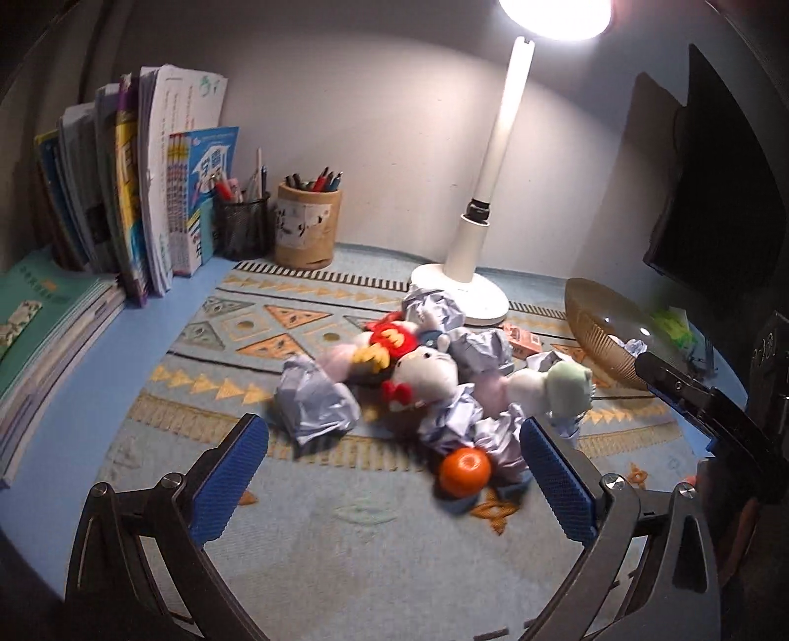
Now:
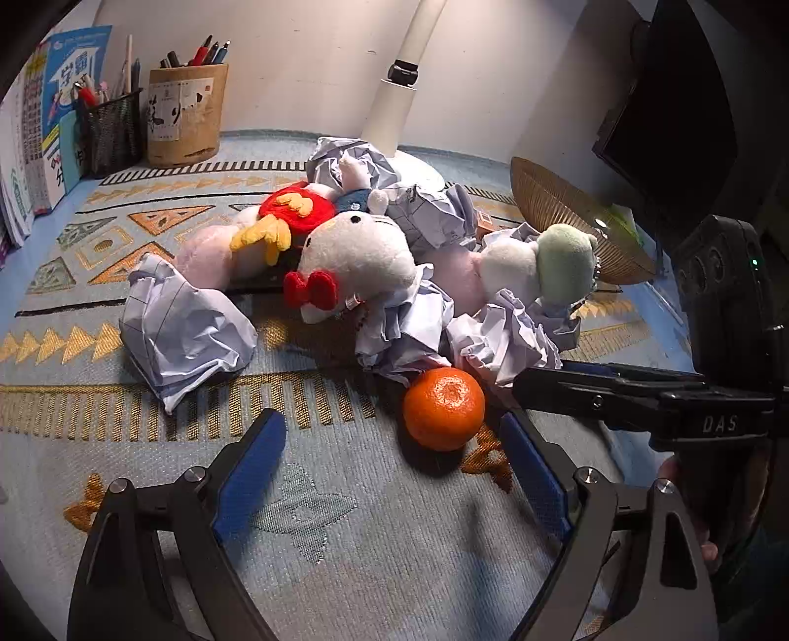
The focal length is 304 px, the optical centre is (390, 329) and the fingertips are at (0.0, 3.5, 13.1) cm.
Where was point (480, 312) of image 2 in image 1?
[500, 417]
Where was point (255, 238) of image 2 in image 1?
[368, 358]
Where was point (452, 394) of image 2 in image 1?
[469, 462]
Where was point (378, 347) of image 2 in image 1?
[431, 431]
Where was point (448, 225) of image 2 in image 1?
[485, 360]
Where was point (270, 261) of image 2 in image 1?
[374, 372]
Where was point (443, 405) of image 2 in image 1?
[462, 468]
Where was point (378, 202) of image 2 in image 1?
[443, 344]
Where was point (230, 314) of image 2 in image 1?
[348, 399]
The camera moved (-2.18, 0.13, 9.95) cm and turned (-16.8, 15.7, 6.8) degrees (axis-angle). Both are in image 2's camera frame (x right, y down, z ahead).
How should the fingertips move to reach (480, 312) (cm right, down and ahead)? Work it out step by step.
Same point in image 1: (500, 417)
Lens distortion: too large to triangulate
Estimated depth ≈ 16.2 cm
Right of the camera = (x - centre x) * depth / focal length = (480 - 390) * 16.2 / 304 = 4.8 cm
Down from the camera = (y - centre y) * depth / focal length = (312 - 329) * 16.2 / 304 = -0.9 cm
From the fingertips = (right, down, depth) - fingertips = (4.8, -0.9, 16.2) - (0.0, 3.5, 13.1) = (4.8, -4.4, 3.1) cm
If I closed now, would that point be between the fingertips? no
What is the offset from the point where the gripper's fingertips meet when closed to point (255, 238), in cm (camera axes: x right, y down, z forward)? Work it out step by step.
Same point in image 1: (368, 358)
Lens distortion: too large to triangulate
Estimated depth ≈ 12.1 cm
Right of the camera ≈ -6.0 cm
Down from the camera ≈ -4.0 cm
From the fingertips = (right, down, depth) - fingertips = (-6.0, -4.0, 12.1) - (0.0, 3.5, 13.1) = (-6.0, -7.5, -1.0) cm
If I closed now, would that point be between the fingertips? no
